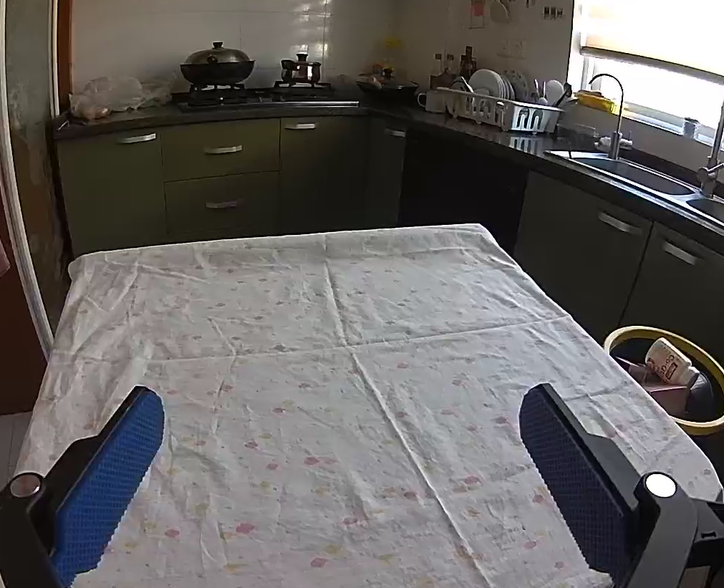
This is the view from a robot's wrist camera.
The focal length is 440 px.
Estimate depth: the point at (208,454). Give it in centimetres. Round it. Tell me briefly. Measured from the camera, the point at (208,454) is 31 centimetres away.
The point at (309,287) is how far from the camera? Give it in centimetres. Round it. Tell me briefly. Seen from the camera, the point at (309,287) lies at a depth of 54 centimetres.
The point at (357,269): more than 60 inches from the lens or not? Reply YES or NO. NO.
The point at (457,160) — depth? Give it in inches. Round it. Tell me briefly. The point at (457,160) appears at a camera distance of 54 inches.
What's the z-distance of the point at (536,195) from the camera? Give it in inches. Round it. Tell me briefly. The camera sees the point at (536,195) at a depth of 44 inches.
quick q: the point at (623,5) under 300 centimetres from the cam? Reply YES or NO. YES.
